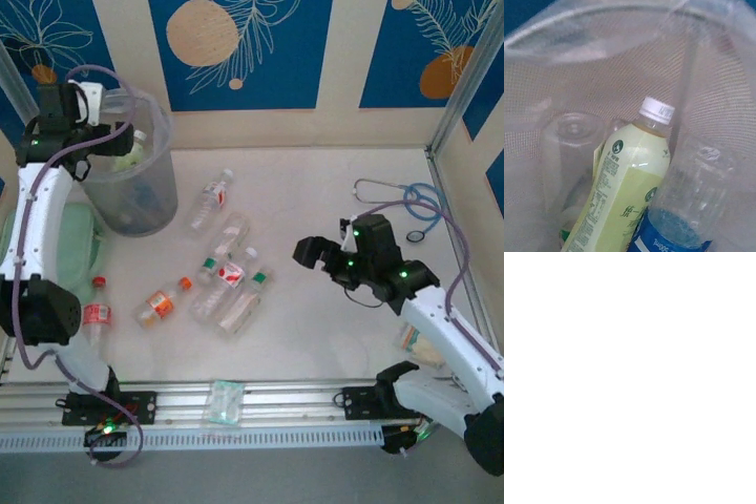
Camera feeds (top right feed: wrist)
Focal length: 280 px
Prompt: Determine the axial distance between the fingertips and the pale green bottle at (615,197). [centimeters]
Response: 12.8

